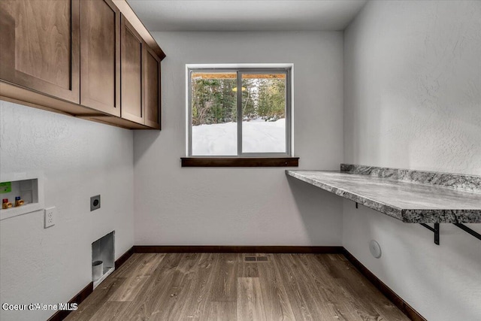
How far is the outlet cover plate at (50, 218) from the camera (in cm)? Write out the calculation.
Opposite edges: (49, 207), (49, 227)
Real size ~ 12.0 cm
Size in the image = 227 - 207 = 20 px
Focal length ~ 250 px
Distance from the camera = focal length * real size / size in the image = 250 * 12.0 / 20 = 150.0 cm
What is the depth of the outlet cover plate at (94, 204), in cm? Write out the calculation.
Opposite edges: (95, 195), (95, 210)
Real size ~ 11.5 cm
Size in the image = 210 - 195 = 15 px
Distance from the camera = focal length * real size / size in the image = 250 * 11.5 / 15 = 191.7 cm
